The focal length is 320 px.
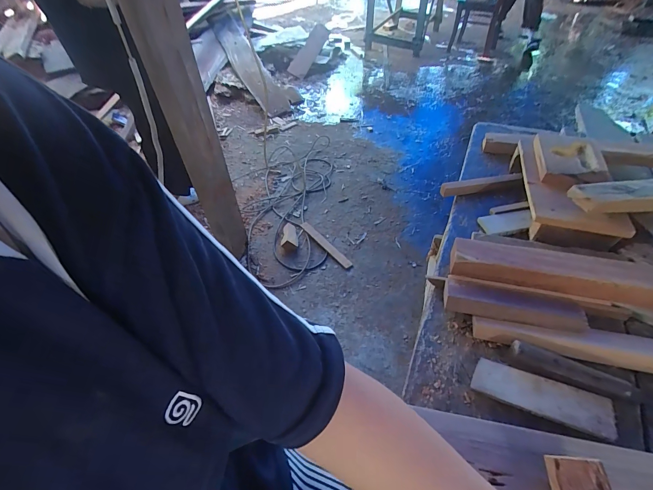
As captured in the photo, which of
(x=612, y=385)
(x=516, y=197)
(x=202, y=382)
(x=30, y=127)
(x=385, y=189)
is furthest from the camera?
(x=385, y=189)

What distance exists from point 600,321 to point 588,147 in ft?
1.28

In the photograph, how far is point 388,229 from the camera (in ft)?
5.48

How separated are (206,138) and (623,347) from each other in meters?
1.10

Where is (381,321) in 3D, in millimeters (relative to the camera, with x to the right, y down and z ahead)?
(215, 300, 1275)

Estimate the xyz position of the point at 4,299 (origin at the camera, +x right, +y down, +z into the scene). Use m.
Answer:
(-0.122, 0.021, 0.123)

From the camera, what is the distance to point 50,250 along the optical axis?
0.14 meters

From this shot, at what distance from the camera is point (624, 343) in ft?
1.42

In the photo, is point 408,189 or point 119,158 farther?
point 408,189

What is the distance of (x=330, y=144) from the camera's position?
226.4 centimetres

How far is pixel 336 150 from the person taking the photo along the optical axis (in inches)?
88.50

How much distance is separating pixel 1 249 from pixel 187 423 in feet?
0.42

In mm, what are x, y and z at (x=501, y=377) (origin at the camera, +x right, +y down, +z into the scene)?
(226, 172, 419)

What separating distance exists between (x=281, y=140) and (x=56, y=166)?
2383 millimetres

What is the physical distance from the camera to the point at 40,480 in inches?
5.06

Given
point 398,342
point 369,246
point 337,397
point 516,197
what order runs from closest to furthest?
1. point 337,397
2. point 516,197
3. point 398,342
4. point 369,246

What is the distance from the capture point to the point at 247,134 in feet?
8.15

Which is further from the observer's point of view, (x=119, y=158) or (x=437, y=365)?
(x=437, y=365)

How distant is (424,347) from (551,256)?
0.24 m

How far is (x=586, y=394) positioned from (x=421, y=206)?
1.49 metres

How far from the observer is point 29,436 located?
12.8 cm

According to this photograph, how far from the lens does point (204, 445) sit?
20.5 cm

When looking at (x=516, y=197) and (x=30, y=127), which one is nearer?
(x=30, y=127)
